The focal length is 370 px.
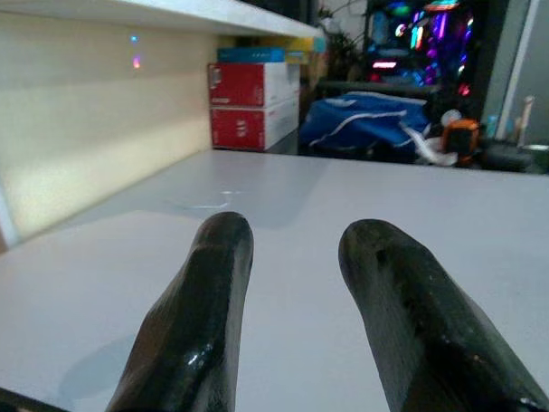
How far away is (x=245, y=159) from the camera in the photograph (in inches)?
31.44

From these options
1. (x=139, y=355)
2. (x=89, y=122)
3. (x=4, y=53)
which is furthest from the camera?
(x=89, y=122)

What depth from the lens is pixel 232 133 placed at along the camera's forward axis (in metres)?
0.890

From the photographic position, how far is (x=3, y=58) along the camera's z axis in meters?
0.412

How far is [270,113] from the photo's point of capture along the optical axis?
2.931 feet

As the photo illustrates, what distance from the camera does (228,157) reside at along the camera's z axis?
0.817 m

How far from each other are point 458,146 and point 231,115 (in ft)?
1.732

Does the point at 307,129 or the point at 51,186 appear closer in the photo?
the point at 51,186

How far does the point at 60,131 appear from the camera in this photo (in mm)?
495

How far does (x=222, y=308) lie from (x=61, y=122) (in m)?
0.535

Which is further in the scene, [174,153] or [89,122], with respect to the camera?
[174,153]

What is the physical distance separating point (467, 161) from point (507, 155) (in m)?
0.080

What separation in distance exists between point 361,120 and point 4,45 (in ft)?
2.145

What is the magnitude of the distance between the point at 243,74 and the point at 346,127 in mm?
266

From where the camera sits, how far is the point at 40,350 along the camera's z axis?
0.290 m

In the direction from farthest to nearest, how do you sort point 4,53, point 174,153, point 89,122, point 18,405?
point 174,153
point 89,122
point 4,53
point 18,405

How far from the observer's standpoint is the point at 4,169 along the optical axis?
0.429 metres

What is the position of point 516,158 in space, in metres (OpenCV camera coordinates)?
(0.523, -0.103, 0.792)

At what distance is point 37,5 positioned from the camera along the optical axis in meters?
0.379

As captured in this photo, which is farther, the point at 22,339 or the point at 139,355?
the point at 22,339

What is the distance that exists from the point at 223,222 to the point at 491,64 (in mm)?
1302

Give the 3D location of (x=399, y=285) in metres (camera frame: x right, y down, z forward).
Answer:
(0.024, 0.015, 0.070)

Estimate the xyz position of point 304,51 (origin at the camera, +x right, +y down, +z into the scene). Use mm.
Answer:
(77, -400, 946)
